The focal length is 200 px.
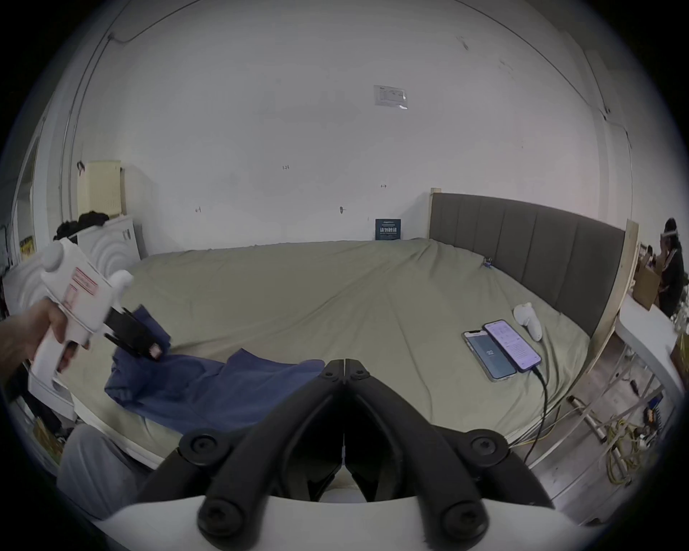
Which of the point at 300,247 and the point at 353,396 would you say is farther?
the point at 300,247

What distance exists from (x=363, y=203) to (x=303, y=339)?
1.049 m

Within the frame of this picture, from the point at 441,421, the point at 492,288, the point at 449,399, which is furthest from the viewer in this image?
the point at 492,288

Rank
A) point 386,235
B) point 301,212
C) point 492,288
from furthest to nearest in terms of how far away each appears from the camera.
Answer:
1. point 386,235
2. point 301,212
3. point 492,288

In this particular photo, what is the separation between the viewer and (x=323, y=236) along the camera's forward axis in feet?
4.241

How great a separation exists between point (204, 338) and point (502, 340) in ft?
2.201

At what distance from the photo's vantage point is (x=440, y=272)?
26.99 inches

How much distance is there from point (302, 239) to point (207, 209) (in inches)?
27.42

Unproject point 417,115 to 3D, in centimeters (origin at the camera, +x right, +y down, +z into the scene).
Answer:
(48.7, -106.9, 103.8)

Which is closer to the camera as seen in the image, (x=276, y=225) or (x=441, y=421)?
(x=441, y=421)

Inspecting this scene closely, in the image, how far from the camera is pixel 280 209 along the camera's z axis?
3.928 ft

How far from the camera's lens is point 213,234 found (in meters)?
1.189

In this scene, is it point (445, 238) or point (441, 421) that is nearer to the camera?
point (441, 421)

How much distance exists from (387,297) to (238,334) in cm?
39.1

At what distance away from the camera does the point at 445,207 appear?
1029 millimetres

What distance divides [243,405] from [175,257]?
1.163m

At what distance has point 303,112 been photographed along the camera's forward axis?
3.217ft

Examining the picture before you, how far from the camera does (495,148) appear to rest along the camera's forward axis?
1.140 meters

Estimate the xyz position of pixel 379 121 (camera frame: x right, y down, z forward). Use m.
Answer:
(0.222, -0.977, 1.044)

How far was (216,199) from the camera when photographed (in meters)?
1.111

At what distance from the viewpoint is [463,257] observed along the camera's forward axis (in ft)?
2.548

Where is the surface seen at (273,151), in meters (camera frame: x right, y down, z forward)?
(-0.437, -0.759, 1.054)

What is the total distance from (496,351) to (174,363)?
25.10 inches
